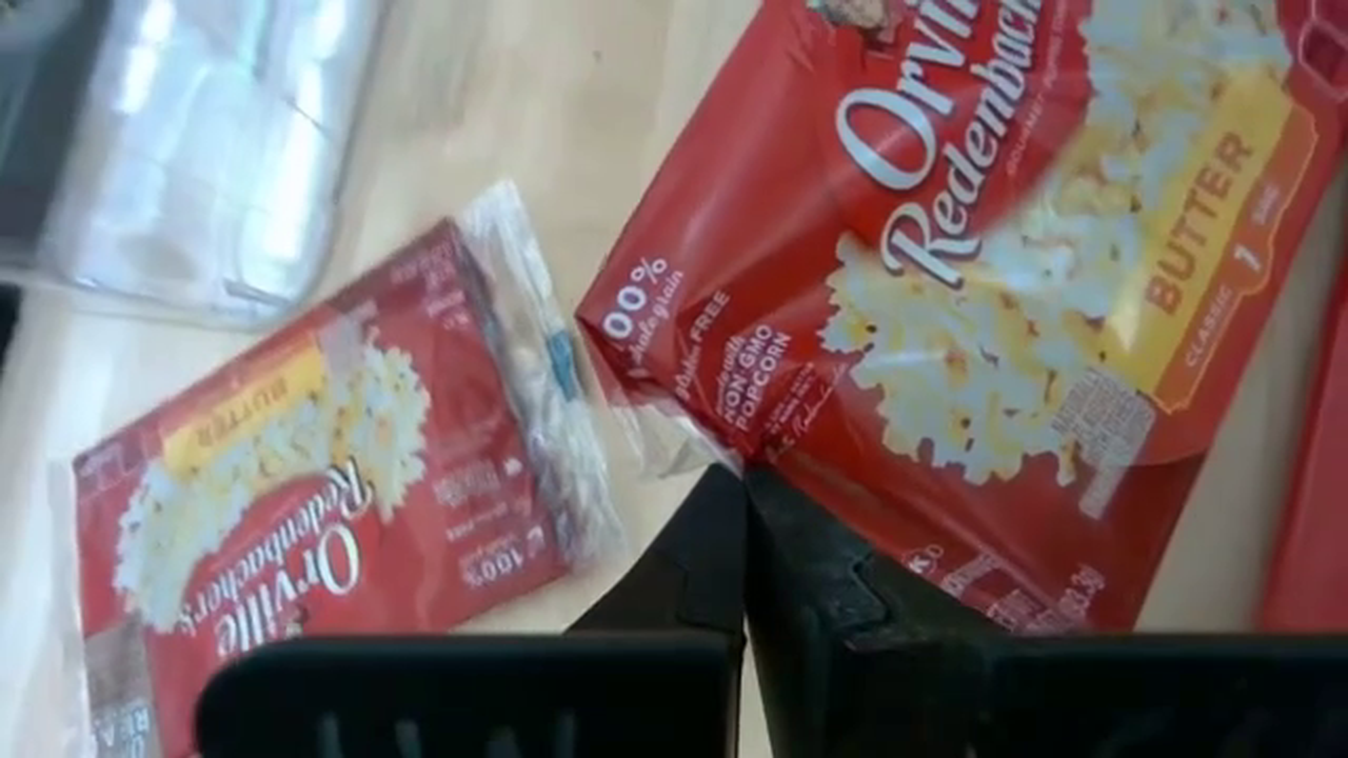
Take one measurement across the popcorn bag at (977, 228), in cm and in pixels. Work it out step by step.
Physical size ≈ 9.8 cm
Edge pixels: (700, 107), (1251, 349)
Size in the image = √((1251 - 700)² + (349 - 107)²) = 602 px
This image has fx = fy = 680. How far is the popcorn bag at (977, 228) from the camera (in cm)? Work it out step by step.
Depth = focal length · physical size / size in the image = 680 · 9.8 / 602 = 11.1 cm
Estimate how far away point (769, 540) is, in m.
0.080
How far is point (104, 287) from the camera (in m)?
0.247
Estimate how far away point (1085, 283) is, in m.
0.106
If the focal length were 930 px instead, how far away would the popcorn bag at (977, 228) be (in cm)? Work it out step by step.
Depth = focal length · physical size / size in the image = 930 · 9.8 / 602 = 15.1 cm
